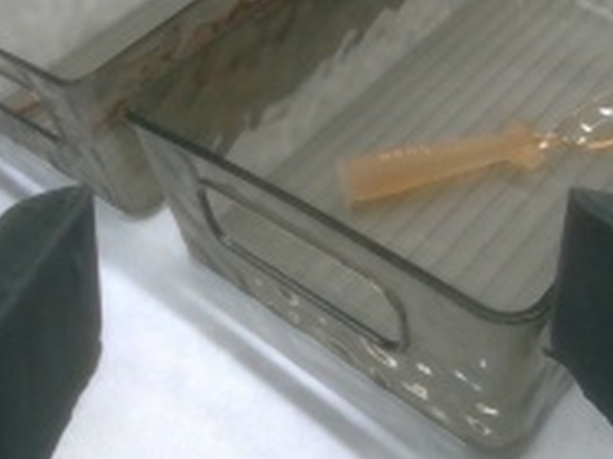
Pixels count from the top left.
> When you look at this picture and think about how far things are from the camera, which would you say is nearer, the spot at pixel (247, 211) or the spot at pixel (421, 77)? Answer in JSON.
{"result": "spot at pixel (247, 211)"}
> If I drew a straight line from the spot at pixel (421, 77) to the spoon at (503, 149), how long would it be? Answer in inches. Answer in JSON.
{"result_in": 2.9}
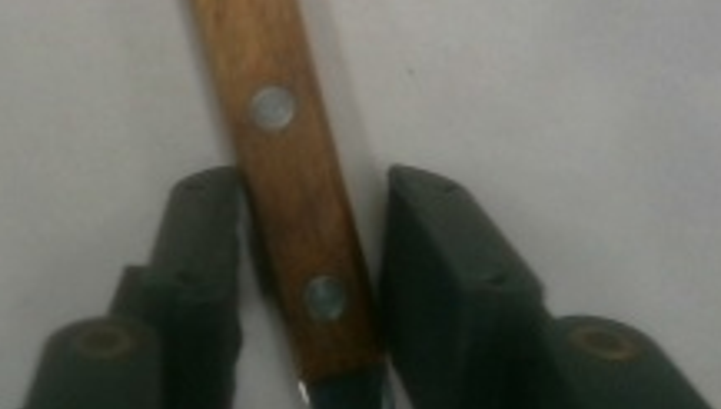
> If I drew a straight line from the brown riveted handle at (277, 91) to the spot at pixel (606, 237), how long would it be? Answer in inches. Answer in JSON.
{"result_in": 2.2}
